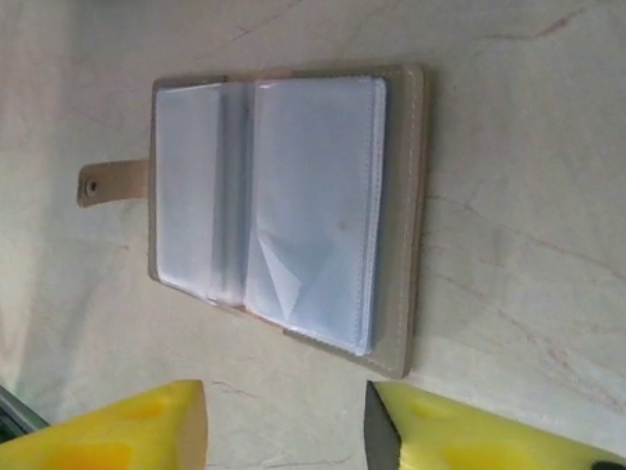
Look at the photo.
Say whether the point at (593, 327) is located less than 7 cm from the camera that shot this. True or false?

False.

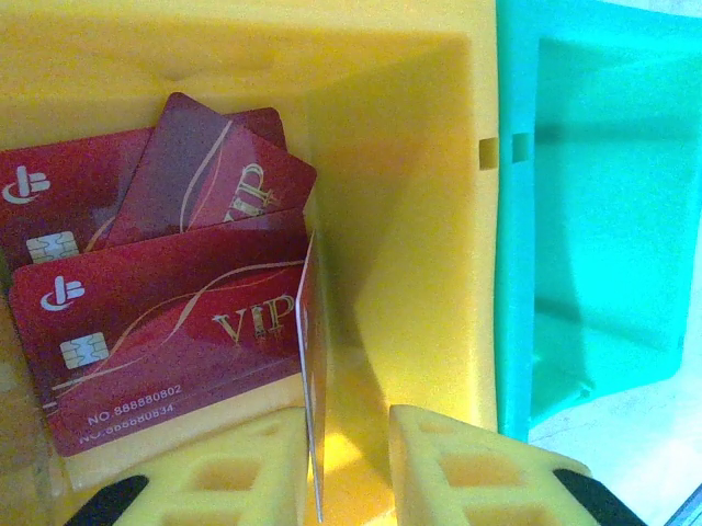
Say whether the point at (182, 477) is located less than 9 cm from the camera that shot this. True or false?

True.

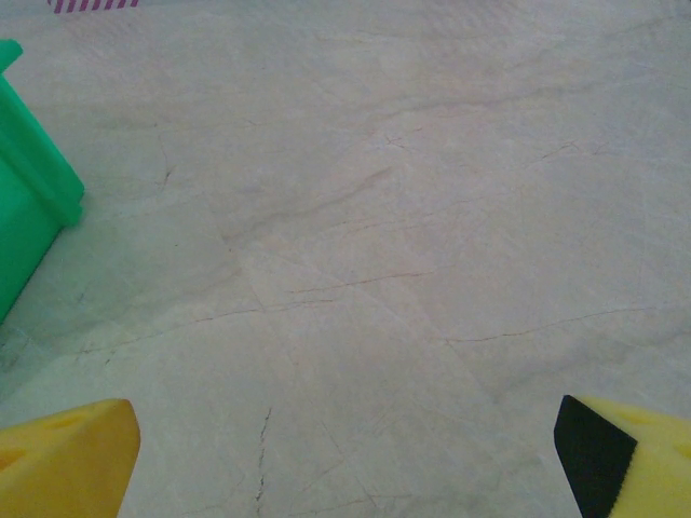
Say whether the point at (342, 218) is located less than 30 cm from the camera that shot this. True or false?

True.

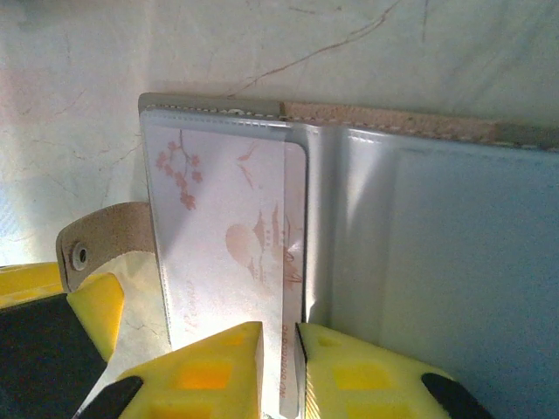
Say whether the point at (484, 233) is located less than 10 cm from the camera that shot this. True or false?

True.

